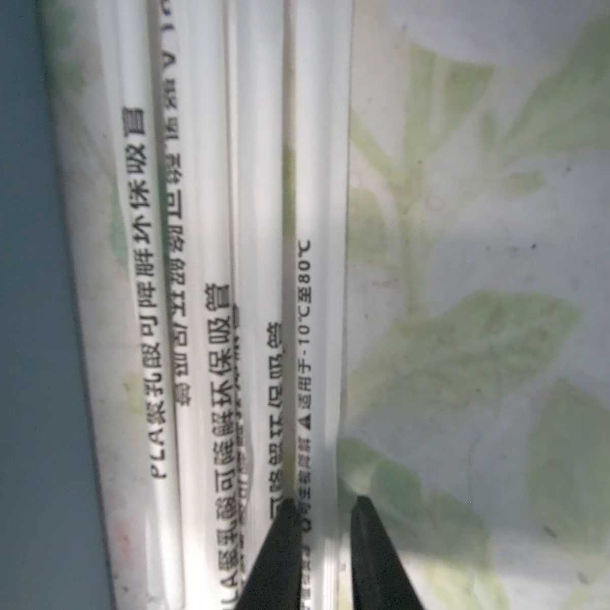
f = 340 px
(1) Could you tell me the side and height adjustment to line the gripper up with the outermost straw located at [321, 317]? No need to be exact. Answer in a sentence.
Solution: The end effector points straight at the outermost straw located at [321, 317] after shifting 0 inches to the right and 2 inches up.
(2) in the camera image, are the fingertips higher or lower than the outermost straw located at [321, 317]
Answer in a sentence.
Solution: In the camera image, the fingertips appear lower than the outermost straw located at [321, 317].
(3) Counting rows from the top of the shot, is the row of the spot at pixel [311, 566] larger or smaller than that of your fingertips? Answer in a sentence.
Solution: The row number is larger for the spot at pixel [311, 566].
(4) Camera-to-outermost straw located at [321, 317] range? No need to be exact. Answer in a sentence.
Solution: The camera sees the outermost straw located at [321, 317] at a depth of 3 inches.
